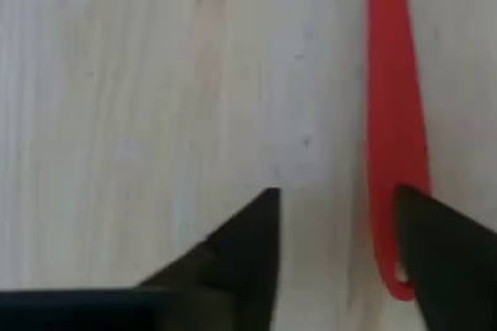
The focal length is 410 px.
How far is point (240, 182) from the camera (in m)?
0.131
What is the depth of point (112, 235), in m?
0.138
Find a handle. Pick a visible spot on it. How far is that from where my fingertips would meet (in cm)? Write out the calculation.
Where the fingertips would meet: pixel (335, 201), depth ≈ 11.0 cm
Handle: pixel (396, 138), depth ≈ 11.9 cm
Ahead = object depth - fingertip depth = 11.9 - 11.0 = 0.9 cm
Right of the fingertips ≈ 1.9 cm
Down from the fingertips ≈ -1.7 cm
Distance = sqrt(ahead^2 + right^2 + down^2) = sqrt(0.9^2 + 1.9^2 + (-1.7)^2) = 2.7 cm
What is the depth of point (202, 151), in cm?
13.4
